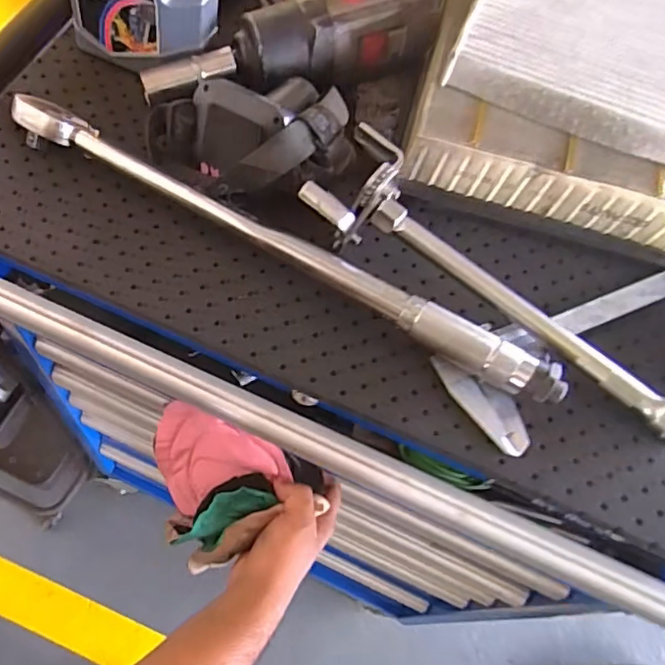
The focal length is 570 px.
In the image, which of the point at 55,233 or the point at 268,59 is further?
the point at 268,59

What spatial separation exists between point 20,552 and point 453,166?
1.159 meters

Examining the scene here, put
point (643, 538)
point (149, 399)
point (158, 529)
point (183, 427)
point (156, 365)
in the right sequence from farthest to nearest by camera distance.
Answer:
point (158, 529) → point (149, 399) → point (183, 427) → point (156, 365) → point (643, 538)

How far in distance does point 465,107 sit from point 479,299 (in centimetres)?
14.1

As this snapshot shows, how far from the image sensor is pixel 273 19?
0.476m

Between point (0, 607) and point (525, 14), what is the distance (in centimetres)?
126.6

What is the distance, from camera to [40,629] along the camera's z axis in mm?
1016

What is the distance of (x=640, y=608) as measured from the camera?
419 millimetres

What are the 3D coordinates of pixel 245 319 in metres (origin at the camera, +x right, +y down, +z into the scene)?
(-0.065, -0.007, 0.402)

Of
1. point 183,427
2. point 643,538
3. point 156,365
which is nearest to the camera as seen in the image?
point 643,538

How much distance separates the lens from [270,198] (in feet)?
1.406

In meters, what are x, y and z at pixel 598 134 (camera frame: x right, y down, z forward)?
(0.178, -0.133, 0.456)

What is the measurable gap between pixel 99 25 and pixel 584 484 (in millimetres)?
496

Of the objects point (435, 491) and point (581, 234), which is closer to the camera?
point (435, 491)

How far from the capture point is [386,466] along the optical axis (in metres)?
0.421

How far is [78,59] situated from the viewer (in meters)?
0.484

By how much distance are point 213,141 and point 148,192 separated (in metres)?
0.063

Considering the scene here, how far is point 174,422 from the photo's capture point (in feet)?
1.581

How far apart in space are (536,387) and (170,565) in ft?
3.279

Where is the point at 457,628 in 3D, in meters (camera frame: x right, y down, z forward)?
(0.251, 0.626, 1.188)

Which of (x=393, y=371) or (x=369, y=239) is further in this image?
(x=369, y=239)

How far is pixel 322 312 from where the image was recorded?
0.420m

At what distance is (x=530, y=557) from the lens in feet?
1.376
